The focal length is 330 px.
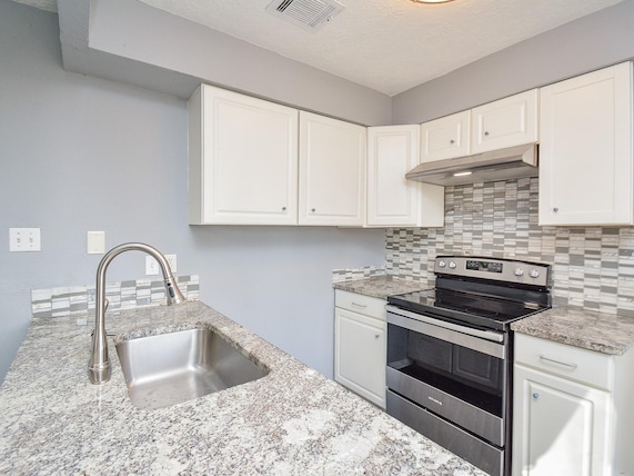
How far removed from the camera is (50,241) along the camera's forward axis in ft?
5.10

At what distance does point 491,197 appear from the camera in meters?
2.16

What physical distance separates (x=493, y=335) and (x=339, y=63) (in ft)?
5.73

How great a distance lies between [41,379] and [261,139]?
4.71 feet

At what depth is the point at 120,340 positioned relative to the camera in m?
1.31

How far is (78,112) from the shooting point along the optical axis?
1.61 m

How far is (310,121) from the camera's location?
2.10 metres

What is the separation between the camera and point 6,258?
4.80ft

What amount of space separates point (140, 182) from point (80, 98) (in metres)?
0.47

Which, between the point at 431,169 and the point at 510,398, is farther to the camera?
the point at 431,169

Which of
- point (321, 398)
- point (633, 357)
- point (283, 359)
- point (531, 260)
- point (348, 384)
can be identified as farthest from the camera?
point (348, 384)

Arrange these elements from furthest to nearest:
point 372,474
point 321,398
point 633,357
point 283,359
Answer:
point 633,357 → point 283,359 → point 321,398 → point 372,474

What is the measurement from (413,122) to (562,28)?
0.92 metres

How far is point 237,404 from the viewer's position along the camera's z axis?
2.64 feet

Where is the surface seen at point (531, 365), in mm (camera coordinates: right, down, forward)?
(936, 554, 1418)

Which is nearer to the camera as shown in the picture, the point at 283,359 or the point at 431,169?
the point at 283,359

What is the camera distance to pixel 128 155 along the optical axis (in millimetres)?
1739

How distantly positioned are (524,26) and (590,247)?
1.18 m

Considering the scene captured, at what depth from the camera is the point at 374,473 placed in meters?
0.57

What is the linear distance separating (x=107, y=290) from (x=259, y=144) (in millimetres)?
1114

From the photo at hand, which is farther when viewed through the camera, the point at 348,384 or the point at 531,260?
the point at 348,384

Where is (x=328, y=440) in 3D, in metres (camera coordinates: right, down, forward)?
(0.02, 0.41, 0.66)

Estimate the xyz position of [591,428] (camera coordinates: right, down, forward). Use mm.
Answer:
(1057, 733, 1250)
